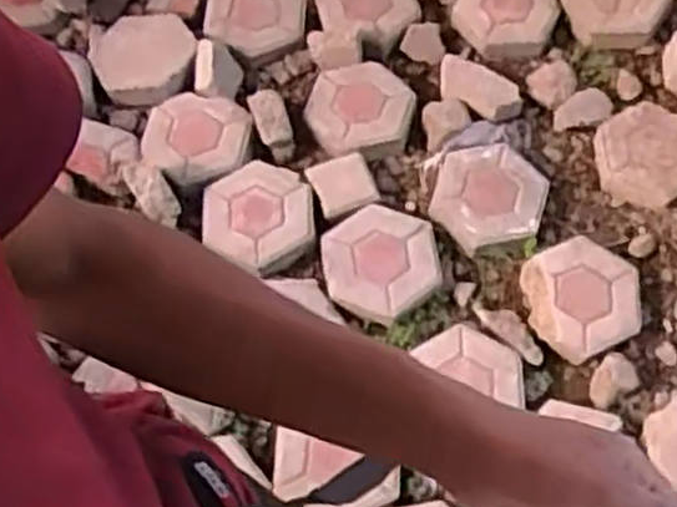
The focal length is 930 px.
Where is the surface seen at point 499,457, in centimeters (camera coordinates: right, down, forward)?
(7.9, 10.0, 45.7)

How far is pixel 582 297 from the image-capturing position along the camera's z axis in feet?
5.270

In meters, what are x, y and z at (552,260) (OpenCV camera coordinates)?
(0.380, 0.013, 1.639)

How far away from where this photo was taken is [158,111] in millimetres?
1786

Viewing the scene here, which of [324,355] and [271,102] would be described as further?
[271,102]

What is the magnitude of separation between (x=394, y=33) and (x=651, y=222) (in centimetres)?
63.4

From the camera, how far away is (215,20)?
1.854m

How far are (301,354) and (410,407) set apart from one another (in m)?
0.062

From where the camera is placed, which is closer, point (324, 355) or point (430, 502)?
point (324, 355)

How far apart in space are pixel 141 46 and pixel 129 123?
6.39 inches

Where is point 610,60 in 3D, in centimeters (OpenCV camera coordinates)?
(55.0, -39.1, 185.7)

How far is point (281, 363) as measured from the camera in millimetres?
478

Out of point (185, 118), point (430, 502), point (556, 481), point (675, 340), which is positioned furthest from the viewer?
point (185, 118)

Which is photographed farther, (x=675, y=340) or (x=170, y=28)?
(x=170, y=28)

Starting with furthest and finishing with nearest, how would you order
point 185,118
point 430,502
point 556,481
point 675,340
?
point 185,118, point 675,340, point 430,502, point 556,481

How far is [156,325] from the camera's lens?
0.482 m

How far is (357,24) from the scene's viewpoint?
182.3 cm

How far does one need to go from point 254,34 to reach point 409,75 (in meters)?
0.321

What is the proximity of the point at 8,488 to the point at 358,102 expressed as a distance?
1.503m

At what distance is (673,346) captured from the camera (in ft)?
5.283

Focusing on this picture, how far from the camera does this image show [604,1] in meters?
1.872

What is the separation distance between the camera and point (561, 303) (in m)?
1.620

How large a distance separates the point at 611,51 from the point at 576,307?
579 mm
